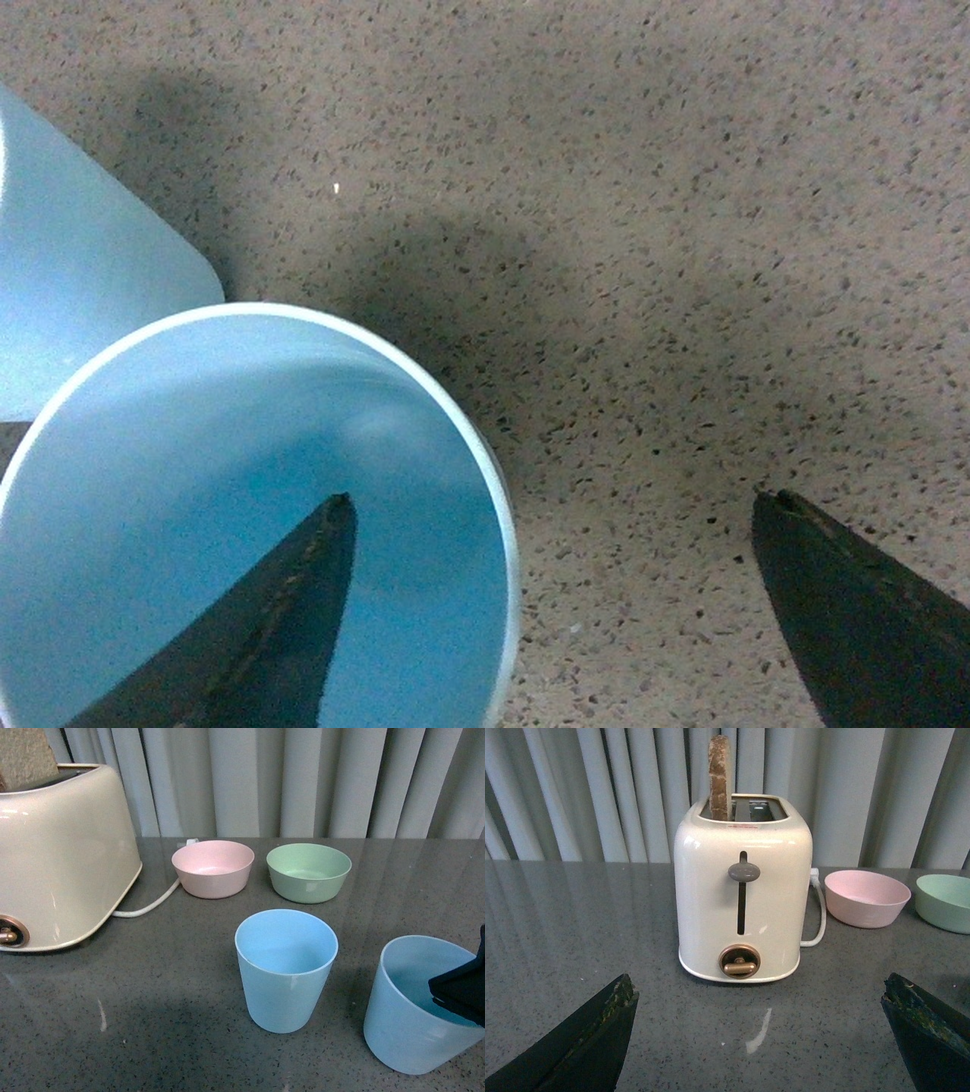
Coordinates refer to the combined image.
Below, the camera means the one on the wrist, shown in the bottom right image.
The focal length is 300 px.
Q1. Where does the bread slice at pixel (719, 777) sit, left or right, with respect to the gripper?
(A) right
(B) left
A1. B

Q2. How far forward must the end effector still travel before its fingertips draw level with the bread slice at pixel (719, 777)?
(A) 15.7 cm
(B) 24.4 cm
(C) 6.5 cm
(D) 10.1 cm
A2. B

